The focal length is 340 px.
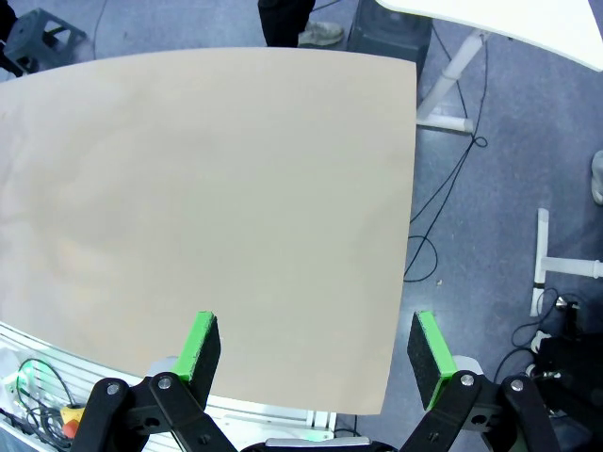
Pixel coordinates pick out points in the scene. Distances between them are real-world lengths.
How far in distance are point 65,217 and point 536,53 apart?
2.131 meters

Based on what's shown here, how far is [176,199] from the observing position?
53.5cm

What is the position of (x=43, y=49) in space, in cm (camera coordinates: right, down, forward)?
(-136.4, -96.6, 122.1)

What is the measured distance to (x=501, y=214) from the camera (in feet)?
4.470

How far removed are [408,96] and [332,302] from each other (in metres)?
0.358

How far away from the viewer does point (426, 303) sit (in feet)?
4.505

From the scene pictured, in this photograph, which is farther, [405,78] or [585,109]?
[585,109]

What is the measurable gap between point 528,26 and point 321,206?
604mm

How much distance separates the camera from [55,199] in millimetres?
552

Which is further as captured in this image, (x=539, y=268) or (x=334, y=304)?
(x=539, y=268)

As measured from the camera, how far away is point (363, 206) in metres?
0.516

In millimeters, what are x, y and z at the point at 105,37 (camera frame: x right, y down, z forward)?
(-1153, -1144, 1521)

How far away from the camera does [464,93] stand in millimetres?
1384

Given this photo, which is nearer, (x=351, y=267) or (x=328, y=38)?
(x=351, y=267)

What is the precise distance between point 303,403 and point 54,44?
95.74 inches

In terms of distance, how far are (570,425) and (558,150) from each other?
1.492m

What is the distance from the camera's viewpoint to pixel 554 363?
3.587 ft

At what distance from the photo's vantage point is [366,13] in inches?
39.15

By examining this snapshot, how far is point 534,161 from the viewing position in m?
1.356

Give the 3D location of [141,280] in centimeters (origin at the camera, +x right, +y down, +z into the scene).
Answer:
(-27.6, 8.0, 53.5)

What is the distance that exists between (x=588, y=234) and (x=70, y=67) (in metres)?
2.156
